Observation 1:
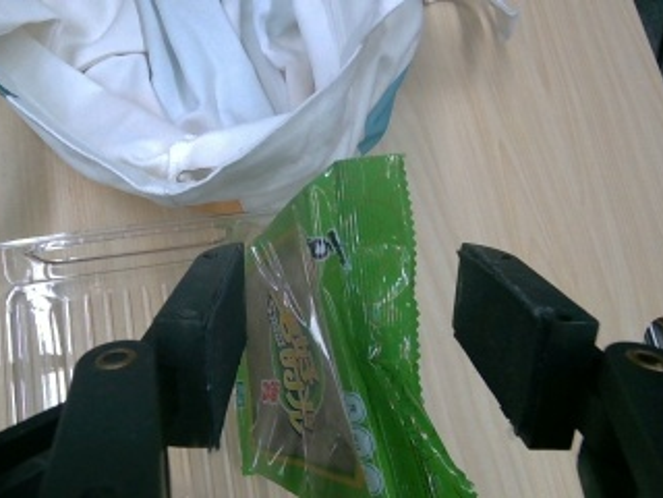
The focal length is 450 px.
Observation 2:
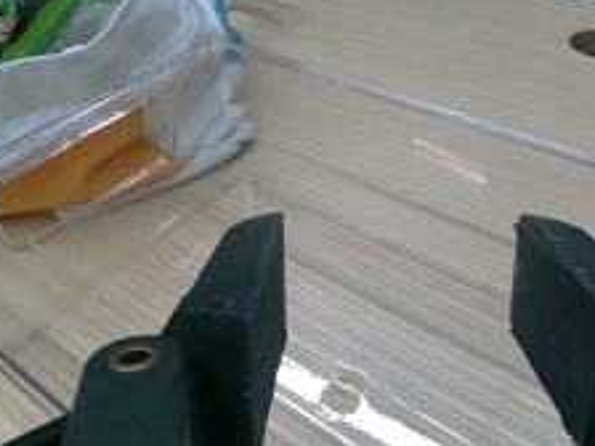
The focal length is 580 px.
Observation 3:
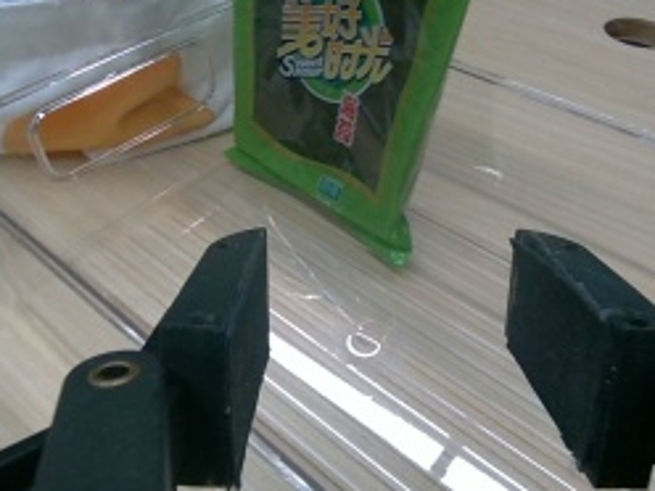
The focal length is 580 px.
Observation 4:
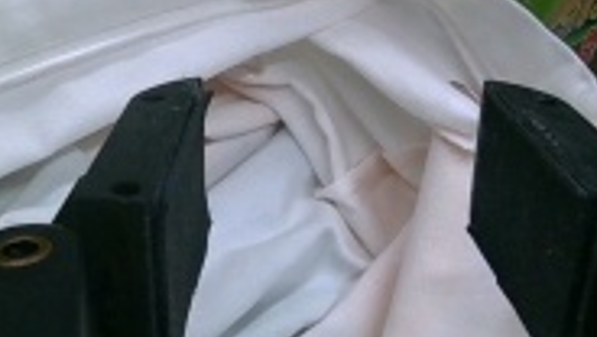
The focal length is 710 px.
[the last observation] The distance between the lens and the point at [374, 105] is 27.0 cm.
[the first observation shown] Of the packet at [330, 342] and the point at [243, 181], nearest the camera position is the packet at [330, 342].
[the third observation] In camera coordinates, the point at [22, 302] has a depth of 23.5 cm.
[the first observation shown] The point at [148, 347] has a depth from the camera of 6.7 cm.
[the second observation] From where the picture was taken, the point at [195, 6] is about 28.8 cm away.
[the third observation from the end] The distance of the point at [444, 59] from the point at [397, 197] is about 15.5 cm.
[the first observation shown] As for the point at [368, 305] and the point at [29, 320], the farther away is the point at [29, 320].
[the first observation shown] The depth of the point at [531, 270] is 8.8 cm.
